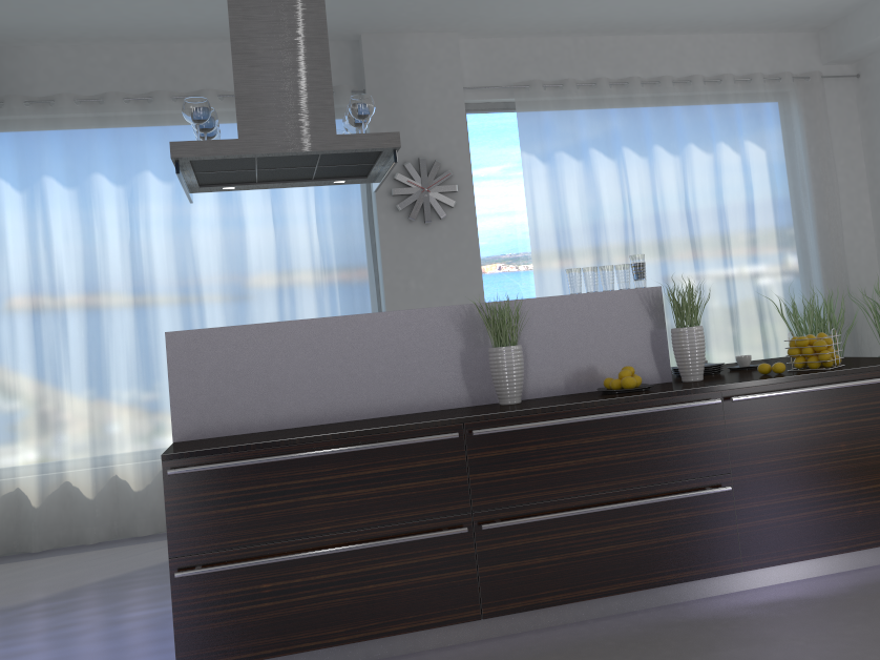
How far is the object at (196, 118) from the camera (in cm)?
412.5
